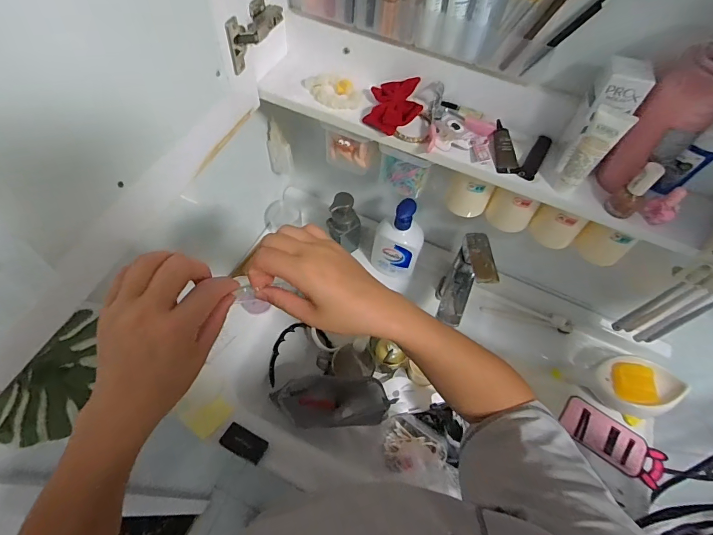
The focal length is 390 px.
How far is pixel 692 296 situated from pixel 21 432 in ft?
2.680

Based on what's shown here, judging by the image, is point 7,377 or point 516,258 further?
point 516,258

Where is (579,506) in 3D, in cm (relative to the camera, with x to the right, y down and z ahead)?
(15.6, 16.7, 27.6)

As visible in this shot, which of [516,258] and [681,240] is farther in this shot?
[516,258]

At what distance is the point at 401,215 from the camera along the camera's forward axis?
66.7cm

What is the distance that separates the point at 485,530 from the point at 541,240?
1.345ft

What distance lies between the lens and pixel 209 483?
4.333ft

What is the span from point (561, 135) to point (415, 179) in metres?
0.192

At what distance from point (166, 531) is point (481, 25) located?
1533 millimetres

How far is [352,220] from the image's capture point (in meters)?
0.740

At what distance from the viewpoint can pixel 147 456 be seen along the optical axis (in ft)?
4.162

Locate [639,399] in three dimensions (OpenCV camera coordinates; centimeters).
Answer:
(47.3, 22.0, 65.7)

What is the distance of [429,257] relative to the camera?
0.807m

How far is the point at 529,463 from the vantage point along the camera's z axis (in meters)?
0.315

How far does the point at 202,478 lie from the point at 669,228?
4.734 ft

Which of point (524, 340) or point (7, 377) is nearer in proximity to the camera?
point (7, 377)

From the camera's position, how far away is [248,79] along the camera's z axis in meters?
0.507

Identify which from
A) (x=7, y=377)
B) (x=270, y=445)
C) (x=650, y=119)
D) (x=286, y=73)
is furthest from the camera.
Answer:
(x=270, y=445)

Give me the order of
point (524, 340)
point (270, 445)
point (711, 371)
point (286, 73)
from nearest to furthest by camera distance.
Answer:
point (286, 73) → point (270, 445) → point (524, 340) → point (711, 371)

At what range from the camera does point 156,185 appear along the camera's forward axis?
1.472 ft

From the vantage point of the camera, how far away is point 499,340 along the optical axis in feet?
2.512

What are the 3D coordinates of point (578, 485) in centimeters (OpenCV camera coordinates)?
(16.4, 16.1, 29.1)

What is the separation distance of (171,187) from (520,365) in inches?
26.20
